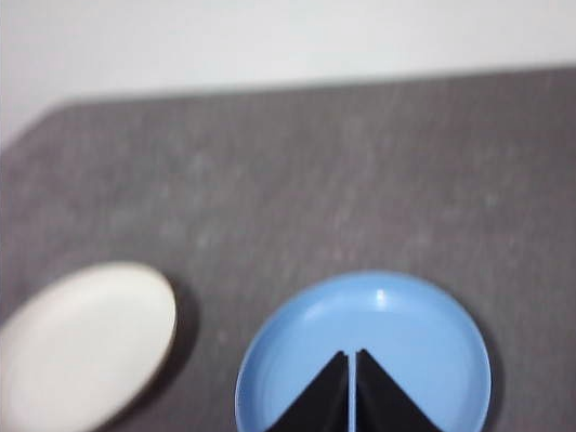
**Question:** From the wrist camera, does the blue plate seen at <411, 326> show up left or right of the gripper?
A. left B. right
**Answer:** B

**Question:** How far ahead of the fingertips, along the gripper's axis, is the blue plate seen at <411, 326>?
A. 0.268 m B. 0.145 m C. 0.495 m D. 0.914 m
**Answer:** A

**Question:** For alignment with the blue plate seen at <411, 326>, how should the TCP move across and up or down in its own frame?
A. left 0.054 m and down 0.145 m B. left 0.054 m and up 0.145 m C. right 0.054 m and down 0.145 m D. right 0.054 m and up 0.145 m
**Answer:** C

